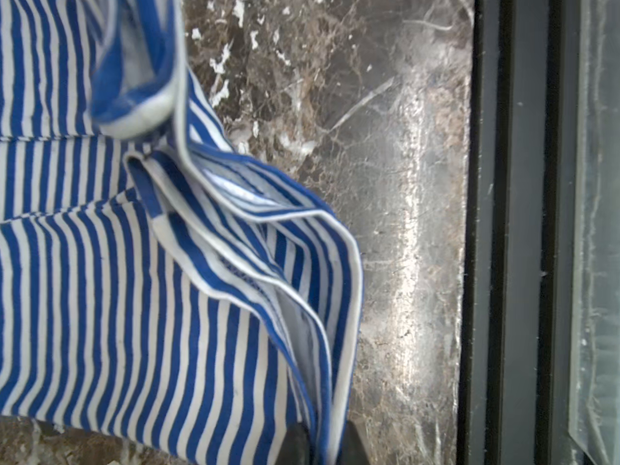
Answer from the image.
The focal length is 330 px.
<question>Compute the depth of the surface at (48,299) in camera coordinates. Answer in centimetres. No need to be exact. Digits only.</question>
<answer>16</answer>
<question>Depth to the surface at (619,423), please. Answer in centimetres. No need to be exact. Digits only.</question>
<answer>17</answer>
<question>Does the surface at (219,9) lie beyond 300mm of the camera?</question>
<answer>no</answer>
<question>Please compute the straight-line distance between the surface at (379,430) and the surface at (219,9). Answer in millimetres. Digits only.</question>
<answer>228</answer>
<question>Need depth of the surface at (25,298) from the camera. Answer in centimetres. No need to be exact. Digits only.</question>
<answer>16</answer>
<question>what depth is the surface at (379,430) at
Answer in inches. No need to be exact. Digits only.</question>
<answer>7</answer>
